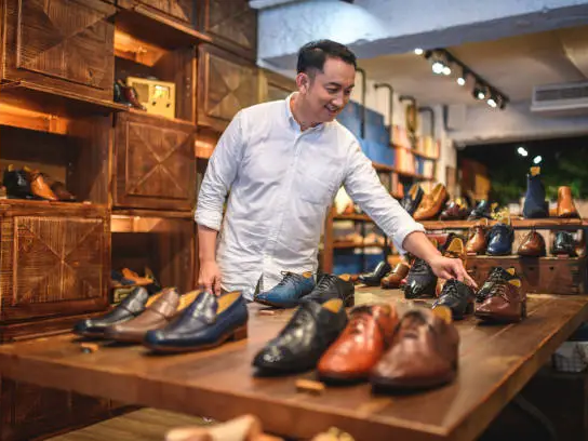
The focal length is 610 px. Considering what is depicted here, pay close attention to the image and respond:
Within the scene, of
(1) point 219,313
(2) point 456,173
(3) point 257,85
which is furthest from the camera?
(2) point 456,173

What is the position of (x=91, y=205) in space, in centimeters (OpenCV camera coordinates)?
(-120, -9, 364)

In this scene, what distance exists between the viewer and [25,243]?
3.24 metres

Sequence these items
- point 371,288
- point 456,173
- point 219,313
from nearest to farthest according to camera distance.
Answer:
point 219,313 < point 371,288 < point 456,173

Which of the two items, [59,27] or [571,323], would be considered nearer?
[571,323]

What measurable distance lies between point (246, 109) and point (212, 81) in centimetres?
203

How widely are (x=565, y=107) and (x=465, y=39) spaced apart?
4066 millimetres

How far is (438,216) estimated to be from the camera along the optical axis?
4.14m

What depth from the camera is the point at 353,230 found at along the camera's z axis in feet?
26.4

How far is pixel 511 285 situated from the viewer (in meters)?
1.97

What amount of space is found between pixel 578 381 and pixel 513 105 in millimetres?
7318

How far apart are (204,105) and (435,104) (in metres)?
6.02

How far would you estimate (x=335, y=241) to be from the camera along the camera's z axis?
660 centimetres

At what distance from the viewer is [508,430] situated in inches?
108

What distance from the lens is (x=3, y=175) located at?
353cm

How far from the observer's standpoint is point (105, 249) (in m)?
3.74

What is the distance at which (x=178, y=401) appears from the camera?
1.14 meters

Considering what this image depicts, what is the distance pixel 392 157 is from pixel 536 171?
14.1ft

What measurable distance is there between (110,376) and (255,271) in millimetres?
1520

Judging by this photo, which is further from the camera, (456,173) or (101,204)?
(456,173)

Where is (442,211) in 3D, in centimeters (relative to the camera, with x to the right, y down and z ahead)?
(101, -6, 415)

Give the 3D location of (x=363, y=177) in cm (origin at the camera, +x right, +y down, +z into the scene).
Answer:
(31, -19, 271)

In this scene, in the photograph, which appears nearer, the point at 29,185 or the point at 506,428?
the point at 506,428
